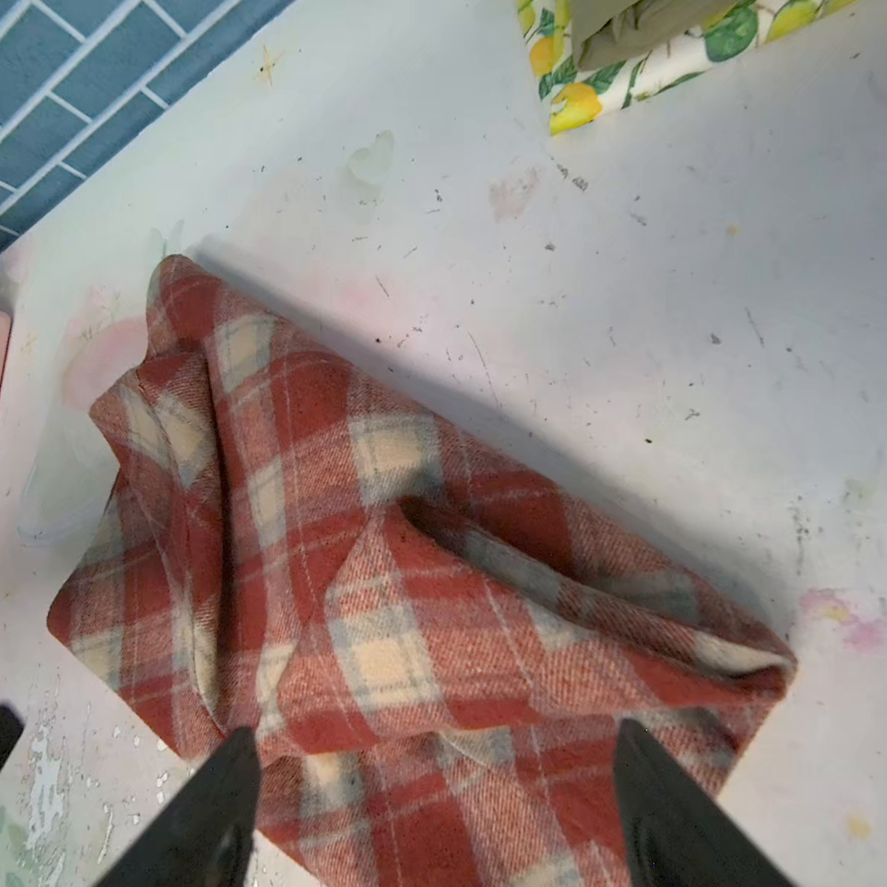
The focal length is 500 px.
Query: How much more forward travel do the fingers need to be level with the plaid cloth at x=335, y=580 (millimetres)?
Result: roughly 112 millimetres
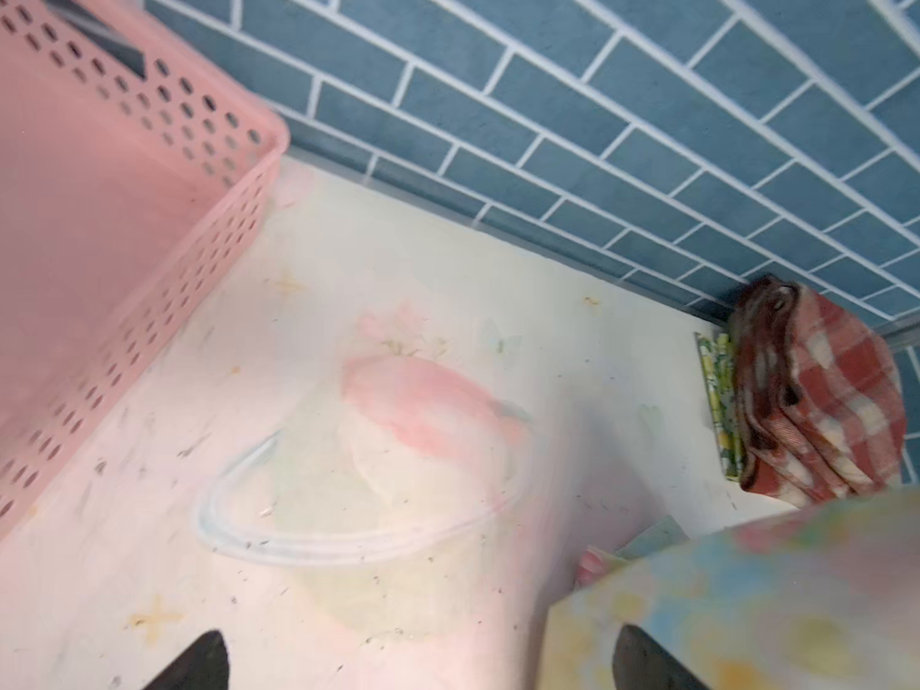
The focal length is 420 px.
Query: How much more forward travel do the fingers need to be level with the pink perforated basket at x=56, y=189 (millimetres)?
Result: roughly 236 millimetres
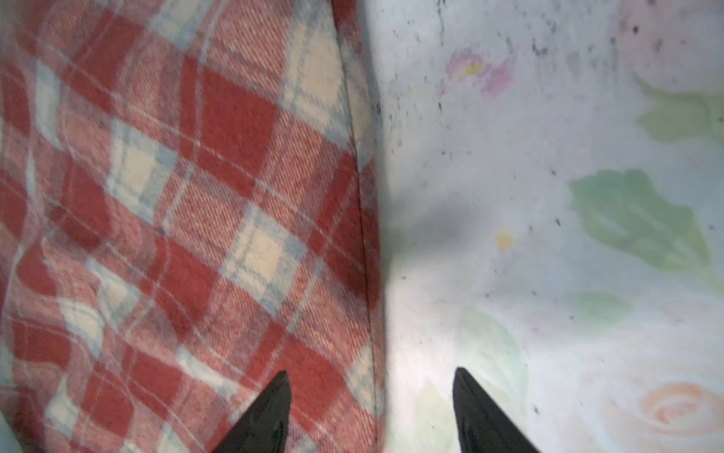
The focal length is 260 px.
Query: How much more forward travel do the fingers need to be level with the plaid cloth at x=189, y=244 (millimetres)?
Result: roughly 70 millimetres
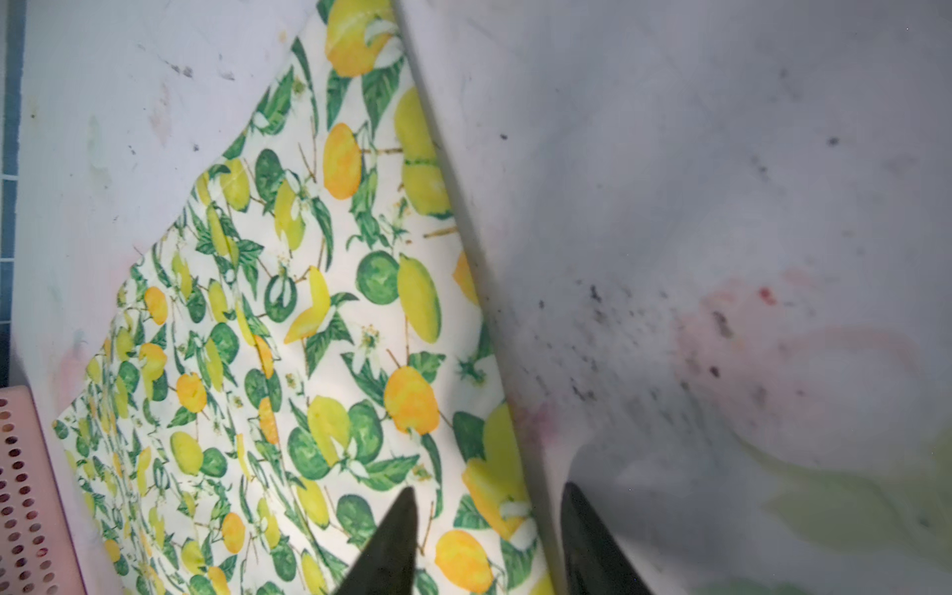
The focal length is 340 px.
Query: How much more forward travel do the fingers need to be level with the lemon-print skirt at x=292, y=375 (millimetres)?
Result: roughly 57 millimetres
